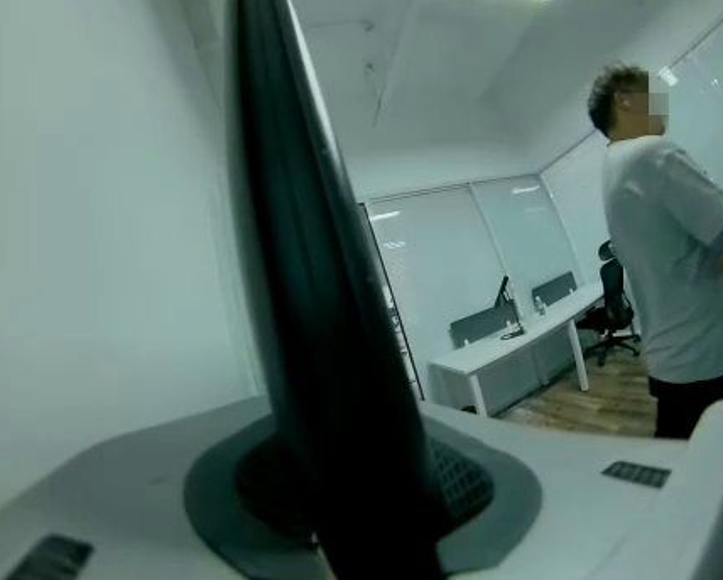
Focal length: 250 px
1. For this image, determine the depth of the spot at pixel [500, 132]. Use a full sentence.
The photo places the spot at pixel [500, 132] at a depth of 2.63m.
2. Estimate the distance between the camera and the spot at pixel [200, 196]. Use a full sentence.
The distance from the camera to the spot at pixel [200, 196] is 1.16m.
3. How far is the spot at pixel [208, 217] to the spot at pixel [531, 327]? Use a full sentence.
As the crow flies, the spot at pixel [208, 217] to the spot at pixel [531, 327] is 2.44m.
